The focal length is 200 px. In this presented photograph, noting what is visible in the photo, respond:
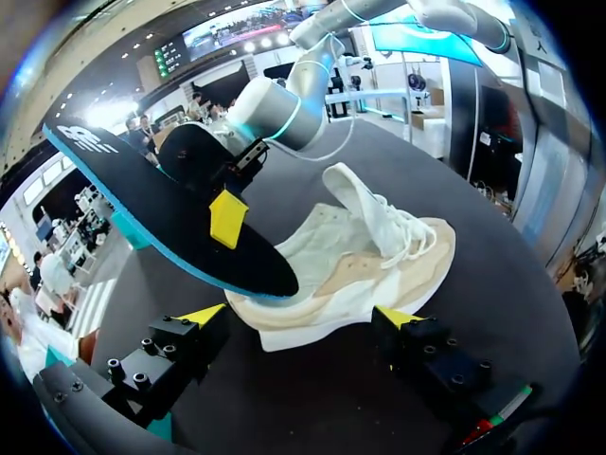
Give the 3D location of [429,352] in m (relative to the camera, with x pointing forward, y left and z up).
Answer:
(0.052, -0.046, -0.043)

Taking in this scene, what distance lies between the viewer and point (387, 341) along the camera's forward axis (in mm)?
78

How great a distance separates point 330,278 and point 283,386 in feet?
0.47

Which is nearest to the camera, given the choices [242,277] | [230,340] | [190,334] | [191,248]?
[190,334]

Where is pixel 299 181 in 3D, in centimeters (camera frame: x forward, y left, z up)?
(49.7, 0.3, 12.9)

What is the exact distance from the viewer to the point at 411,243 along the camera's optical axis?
0.18 metres

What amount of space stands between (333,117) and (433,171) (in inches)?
117.13

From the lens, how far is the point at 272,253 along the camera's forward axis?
18.2 centimetres

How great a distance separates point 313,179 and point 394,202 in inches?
8.37

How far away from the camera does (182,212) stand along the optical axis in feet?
0.37

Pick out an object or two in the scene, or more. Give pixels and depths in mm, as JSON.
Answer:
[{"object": "insole", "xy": [160, 218], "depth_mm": 92}, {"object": "shoe", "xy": [360, 255], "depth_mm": 154}]

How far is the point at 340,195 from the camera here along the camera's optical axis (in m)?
0.18

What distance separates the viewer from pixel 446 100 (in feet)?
3.83

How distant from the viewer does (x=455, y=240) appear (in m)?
0.26

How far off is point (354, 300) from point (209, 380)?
0.21 metres

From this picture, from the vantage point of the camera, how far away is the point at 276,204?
44.4 centimetres

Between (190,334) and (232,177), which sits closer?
(190,334)

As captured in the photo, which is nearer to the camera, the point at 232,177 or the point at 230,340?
the point at 232,177
